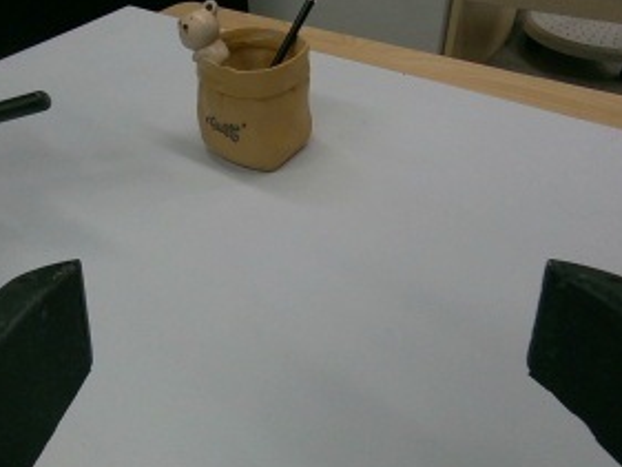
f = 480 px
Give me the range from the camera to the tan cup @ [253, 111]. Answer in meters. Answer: 0.315 m.
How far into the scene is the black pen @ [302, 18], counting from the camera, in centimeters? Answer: 32.3 cm.
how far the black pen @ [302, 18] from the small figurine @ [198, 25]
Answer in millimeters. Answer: 72 mm.
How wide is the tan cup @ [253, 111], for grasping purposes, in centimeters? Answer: 7.6 cm.
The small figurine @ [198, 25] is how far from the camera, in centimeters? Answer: 30.2 cm.
